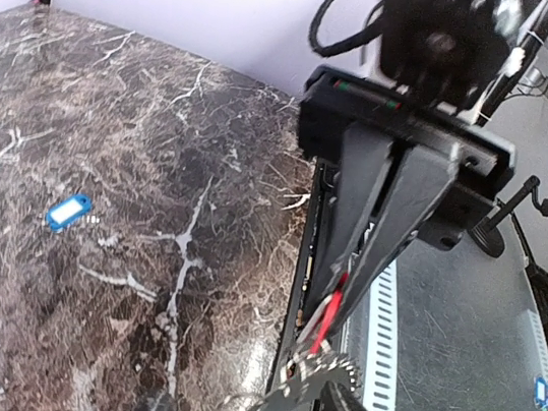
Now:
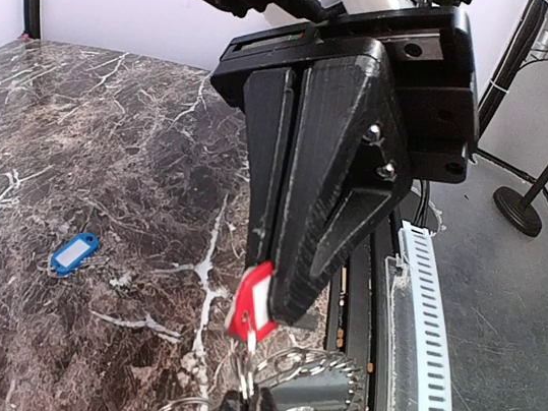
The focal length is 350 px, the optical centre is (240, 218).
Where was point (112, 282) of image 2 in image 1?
[100, 241]
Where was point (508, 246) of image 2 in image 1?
[468, 262]
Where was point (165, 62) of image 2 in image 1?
[168, 46]
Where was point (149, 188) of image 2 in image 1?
[142, 162]
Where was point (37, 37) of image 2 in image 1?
[47, 3]
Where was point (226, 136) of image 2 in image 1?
[217, 124]
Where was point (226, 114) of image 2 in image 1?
[219, 103]
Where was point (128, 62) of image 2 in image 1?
[133, 41]
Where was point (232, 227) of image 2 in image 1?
[213, 206]
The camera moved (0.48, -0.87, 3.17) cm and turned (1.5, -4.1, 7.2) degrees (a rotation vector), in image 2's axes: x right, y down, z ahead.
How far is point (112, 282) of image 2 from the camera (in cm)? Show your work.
In image 1: (100, 241)
Lens distortion: too large to triangulate
Depth by eye ≈ 26.3 cm
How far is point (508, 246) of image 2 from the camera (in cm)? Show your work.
In image 1: (468, 262)
Lens distortion: too large to triangulate
Depth by eye ≈ 40.6 cm
